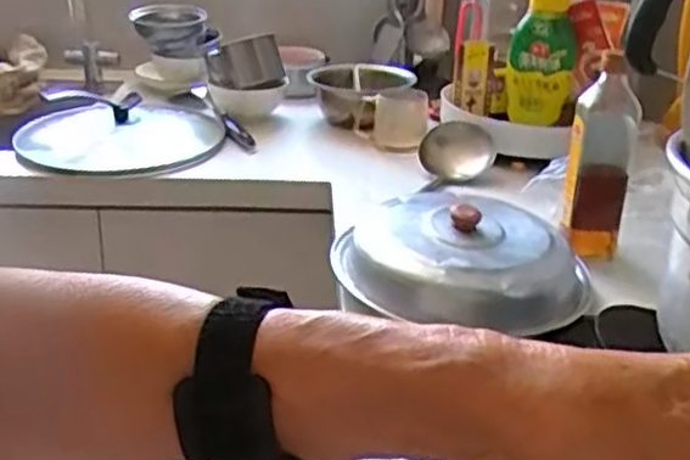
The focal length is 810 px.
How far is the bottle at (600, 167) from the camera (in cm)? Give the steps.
Opposite edges: (620, 52), (579, 256)
Actual span ~ 24.4 cm
Apparent span = sqrt((620 - 579)**2 + (256 - 52)**2) = 208 px
Distance from the camera = focal length * actual span / apparent span = 810 * 24.4 / 208 = 95.0 cm
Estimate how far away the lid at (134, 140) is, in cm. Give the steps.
Opposite edges: (11, 139), (225, 139)
Actual span ~ 33.8 cm
Apparent span = 225 - 11 = 214 px
Distance from the camera = focal length * actual span / apparent span = 810 * 33.8 / 214 = 127.9 cm
